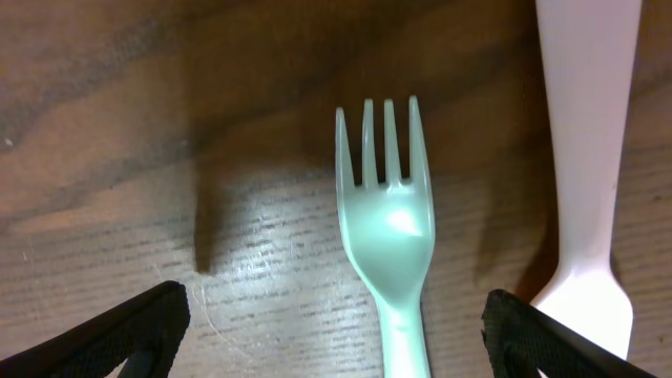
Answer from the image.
Query: pixel x=96, y=294 or pixel x=426, y=103 nearer to camera
Result: pixel x=426, y=103
Query: How far does pixel x=513, y=179 lie from the point of view of this shot? No need to be exact.
Result: approximately 9 centimeters
Query: camera-to-pixel x=278, y=279 minus camera-to-pixel x=308, y=25? No need to be exact.
Result: approximately 3 centimeters
Query: Depth estimate for pixel x=75, y=127, please. No need to be exact.
Result: approximately 9 centimeters
Query: Not the pixel distance, the real one: how far is pixel x=96, y=294 from pixel x=426, y=103? No need to be exact.
Result: approximately 12 centimeters
Query: what is distance of pixel x=150, y=154 to the camera
No need to be exact.
Result: approximately 9 centimeters
Query: How far apart are pixel x=278, y=279 and pixel x=308, y=25 in real space, point to point? No need to be exact.
Result: approximately 7 centimeters
Query: Determine the distance from pixel x=75, y=127 to pixel x=150, y=154. No need to be exact.
Result: approximately 2 centimeters
